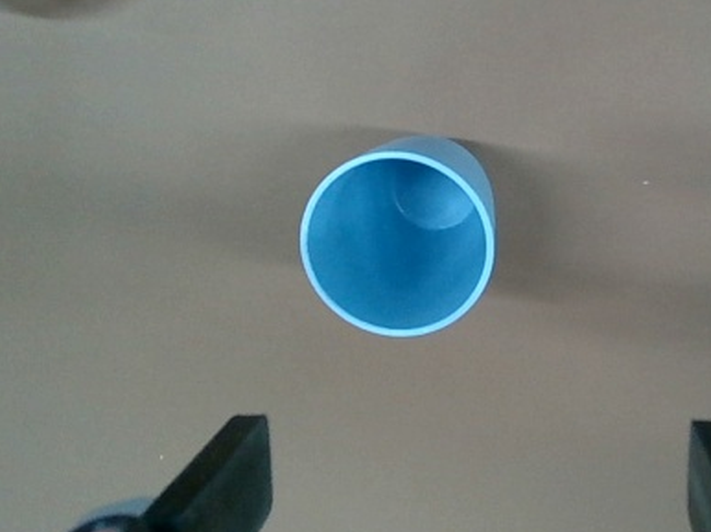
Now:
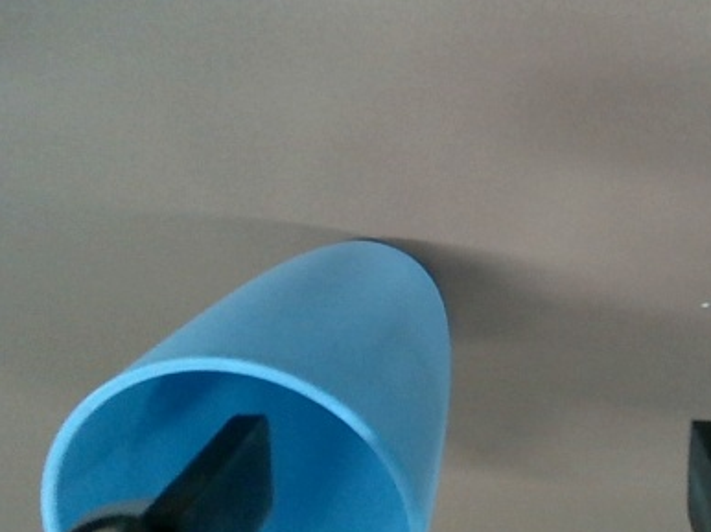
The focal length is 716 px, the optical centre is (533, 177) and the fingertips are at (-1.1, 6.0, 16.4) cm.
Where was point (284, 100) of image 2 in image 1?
[386, 48]
